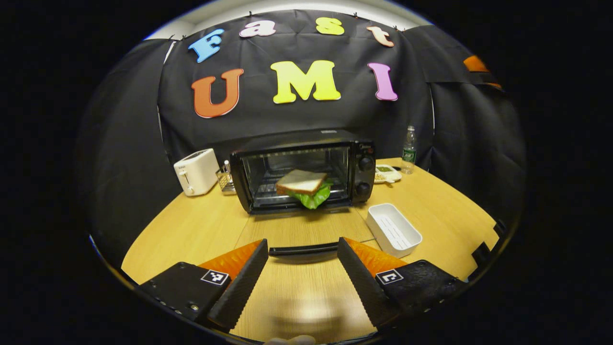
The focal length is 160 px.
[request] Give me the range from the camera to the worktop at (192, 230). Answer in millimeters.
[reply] 297
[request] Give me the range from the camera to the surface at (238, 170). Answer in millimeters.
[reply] 301
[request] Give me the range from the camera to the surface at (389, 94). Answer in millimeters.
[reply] 595
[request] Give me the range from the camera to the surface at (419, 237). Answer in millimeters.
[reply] 189
